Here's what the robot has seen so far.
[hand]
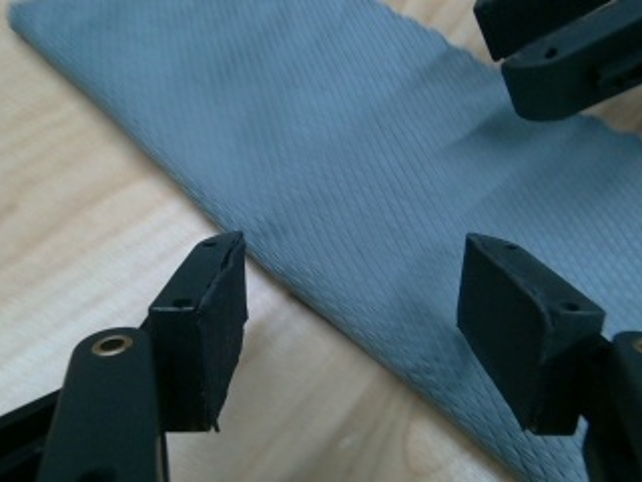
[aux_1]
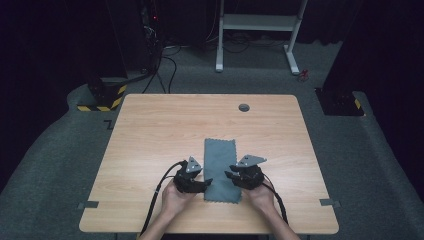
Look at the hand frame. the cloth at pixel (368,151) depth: 144 mm
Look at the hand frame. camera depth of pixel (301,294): 119 mm
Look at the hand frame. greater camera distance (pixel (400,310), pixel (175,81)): pixel (175,81)
